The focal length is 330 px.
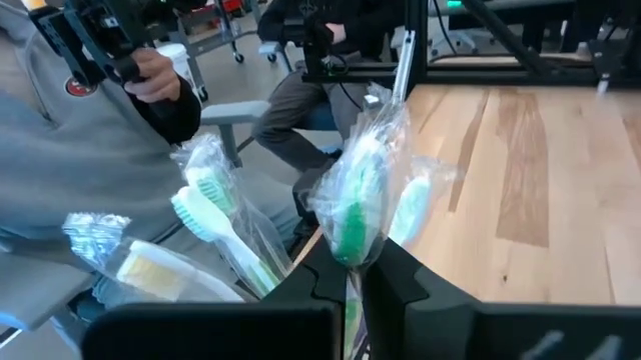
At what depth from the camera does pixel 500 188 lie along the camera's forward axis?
39.0 centimetres

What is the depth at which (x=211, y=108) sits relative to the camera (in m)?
0.963

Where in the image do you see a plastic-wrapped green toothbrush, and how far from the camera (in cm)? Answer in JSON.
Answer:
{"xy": [351, 215], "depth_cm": 7.3}

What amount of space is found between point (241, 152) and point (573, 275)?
2308mm

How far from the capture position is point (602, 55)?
58.3cm

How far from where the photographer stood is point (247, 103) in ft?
3.034

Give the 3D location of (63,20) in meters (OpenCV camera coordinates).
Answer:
(-0.327, -0.206, 0.412)

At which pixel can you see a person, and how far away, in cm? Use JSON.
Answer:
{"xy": [60, 150], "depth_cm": 55.7}

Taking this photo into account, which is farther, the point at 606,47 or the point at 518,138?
the point at 606,47

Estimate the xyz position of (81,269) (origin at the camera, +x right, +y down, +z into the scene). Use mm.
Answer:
(-379, 139, 513)

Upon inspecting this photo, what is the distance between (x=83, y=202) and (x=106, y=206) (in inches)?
1.46

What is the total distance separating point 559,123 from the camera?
48.0 cm

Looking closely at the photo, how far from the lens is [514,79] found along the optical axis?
1.982ft

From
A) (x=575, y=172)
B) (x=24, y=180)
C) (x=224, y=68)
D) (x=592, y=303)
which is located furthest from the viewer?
(x=224, y=68)

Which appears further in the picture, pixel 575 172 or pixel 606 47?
pixel 606 47

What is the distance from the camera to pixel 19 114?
0.519 metres

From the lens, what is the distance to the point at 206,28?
15.247 ft

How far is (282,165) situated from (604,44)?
175.1 cm

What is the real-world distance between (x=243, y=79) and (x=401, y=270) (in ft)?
13.463
